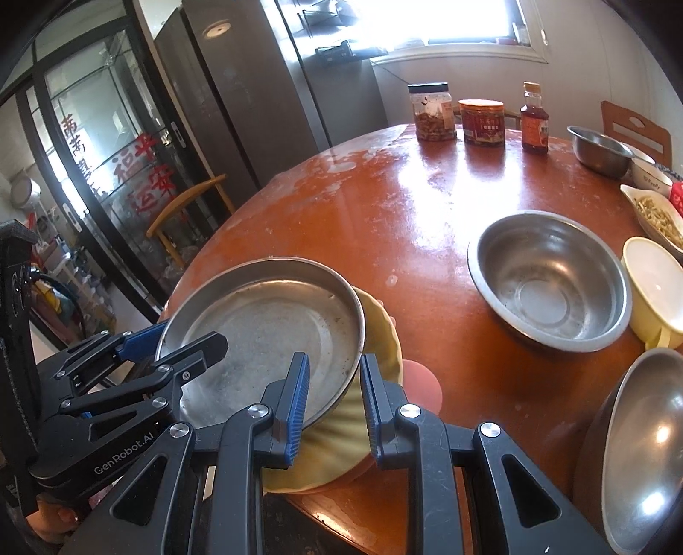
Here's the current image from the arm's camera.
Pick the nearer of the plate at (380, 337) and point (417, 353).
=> The plate at (380, 337).
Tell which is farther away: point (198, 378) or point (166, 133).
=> Point (166, 133).
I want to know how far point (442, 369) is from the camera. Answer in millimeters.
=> Roughly 168 mm.
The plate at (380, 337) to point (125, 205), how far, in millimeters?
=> Roughly 1696 mm.
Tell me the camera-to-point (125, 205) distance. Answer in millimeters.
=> Roughly 1126 mm.
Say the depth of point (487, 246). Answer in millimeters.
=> Roughly 187 mm.
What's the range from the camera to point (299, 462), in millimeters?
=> Roughly 109 mm.
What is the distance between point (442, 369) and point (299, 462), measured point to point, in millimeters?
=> Roughly 113 mm.
